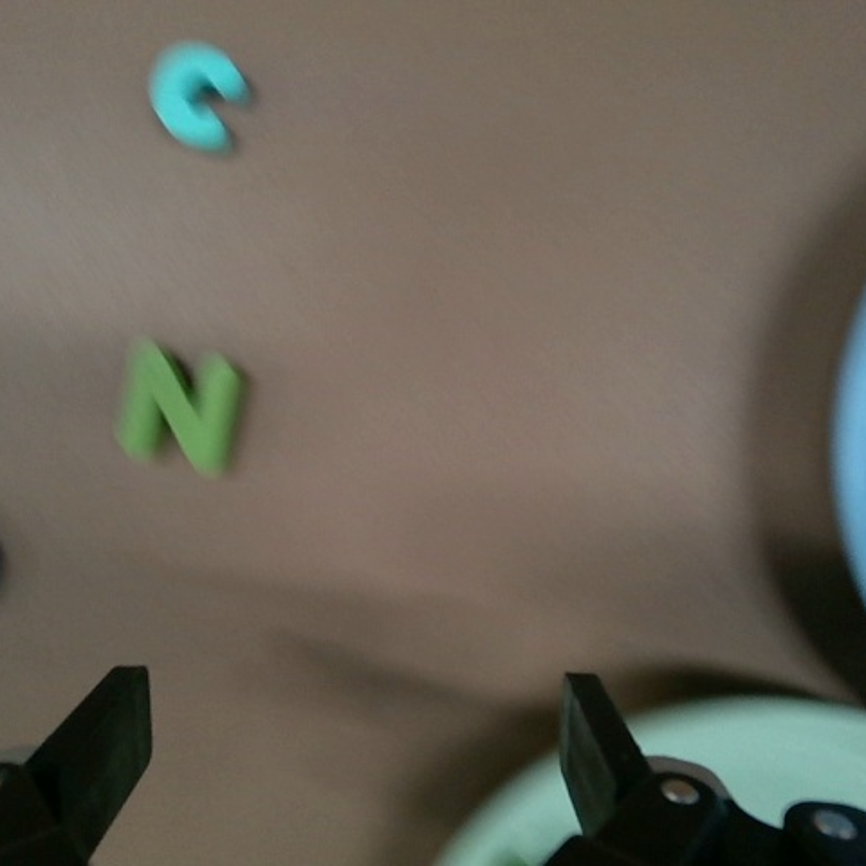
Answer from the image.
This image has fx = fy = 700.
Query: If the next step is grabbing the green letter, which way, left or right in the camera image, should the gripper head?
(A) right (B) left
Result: B
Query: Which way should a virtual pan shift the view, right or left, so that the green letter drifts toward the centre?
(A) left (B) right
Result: A
